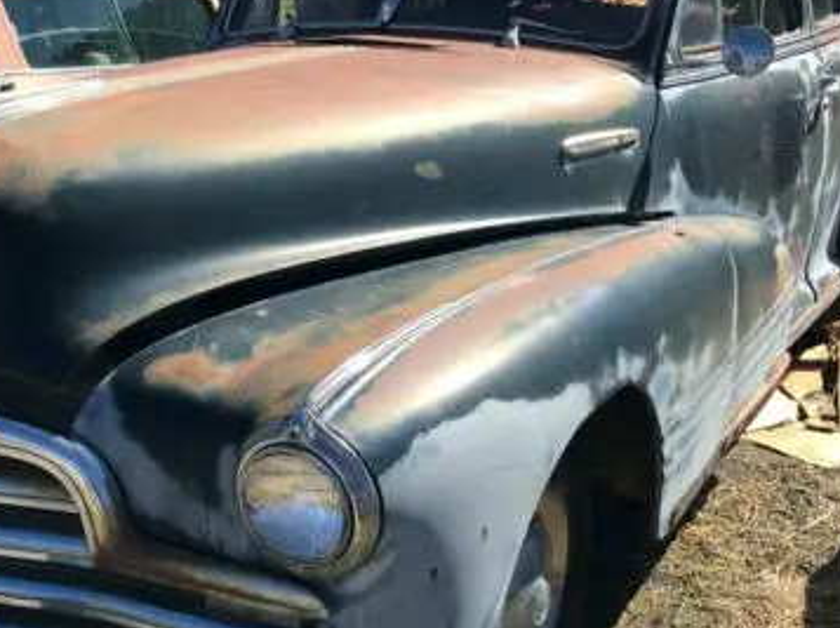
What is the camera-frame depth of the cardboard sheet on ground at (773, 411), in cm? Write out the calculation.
Edge pixels: (781, 390), (750, 433)
Actual size parallel to the image plane ≈ 19.3 cm
Size in pixels = √((781 - 750)² + (433 - 390)²) = 53 px
Focal length ≈ 1280 px
Distance from the camera = focal length · actual size / size in pixels = 1280 · 19.3 / 53 = 466.1 cm
